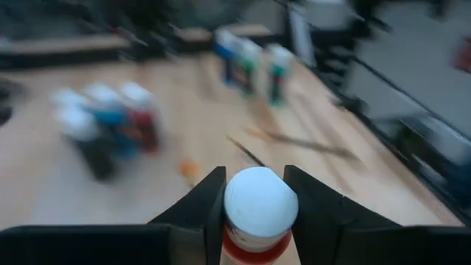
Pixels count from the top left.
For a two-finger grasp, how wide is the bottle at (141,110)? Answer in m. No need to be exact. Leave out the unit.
0.03

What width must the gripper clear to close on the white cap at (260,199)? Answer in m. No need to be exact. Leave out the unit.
0.03

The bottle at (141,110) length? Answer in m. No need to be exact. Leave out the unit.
0.10

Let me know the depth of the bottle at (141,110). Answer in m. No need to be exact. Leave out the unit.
0.30

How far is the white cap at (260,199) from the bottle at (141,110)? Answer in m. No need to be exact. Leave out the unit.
0.26

